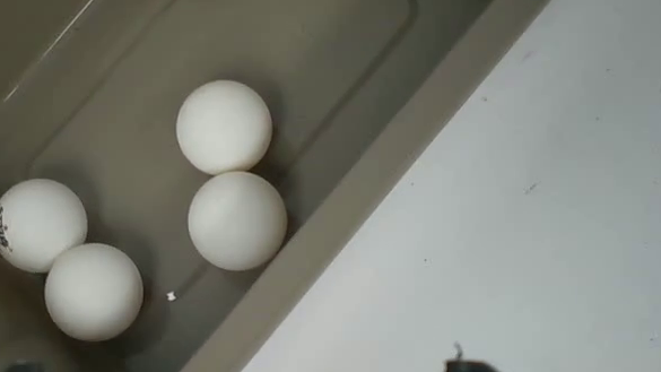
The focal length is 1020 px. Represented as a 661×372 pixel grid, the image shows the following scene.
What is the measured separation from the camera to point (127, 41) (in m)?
0.481

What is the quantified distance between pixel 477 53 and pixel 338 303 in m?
0.138

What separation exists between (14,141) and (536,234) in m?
0.239

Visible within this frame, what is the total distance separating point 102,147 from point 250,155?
0.263ft

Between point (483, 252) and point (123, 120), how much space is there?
172 millimetres

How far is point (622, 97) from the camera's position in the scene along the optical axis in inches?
17.46

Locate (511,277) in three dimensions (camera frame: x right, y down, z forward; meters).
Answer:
(0.072, 0.037, 0.421)

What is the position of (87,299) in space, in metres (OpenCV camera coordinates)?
(-0.100, 0.047, 0.415)

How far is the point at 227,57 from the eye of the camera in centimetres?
47.1

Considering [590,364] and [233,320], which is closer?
[233,320]

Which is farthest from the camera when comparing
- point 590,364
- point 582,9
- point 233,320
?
point 582,9

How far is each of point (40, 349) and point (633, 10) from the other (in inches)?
11.33

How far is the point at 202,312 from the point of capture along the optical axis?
1.407 feet

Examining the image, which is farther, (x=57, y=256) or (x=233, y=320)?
(x=57, y=256)

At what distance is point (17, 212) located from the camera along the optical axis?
16.77 inches

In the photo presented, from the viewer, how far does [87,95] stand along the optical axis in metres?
0.473

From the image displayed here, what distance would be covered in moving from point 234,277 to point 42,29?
0.495 feet

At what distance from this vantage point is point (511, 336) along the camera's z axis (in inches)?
16.22

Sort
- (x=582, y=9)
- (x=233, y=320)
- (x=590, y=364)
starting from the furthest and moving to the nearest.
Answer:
(x=582, y=9)
(x=590, y=364)
(x=233, y=320)

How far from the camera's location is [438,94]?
0.327m

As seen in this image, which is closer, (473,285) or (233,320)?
(233,320)

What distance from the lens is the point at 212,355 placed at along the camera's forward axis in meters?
0.306

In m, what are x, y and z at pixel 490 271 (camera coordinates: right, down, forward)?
(0.064, 0.035, 0.422)
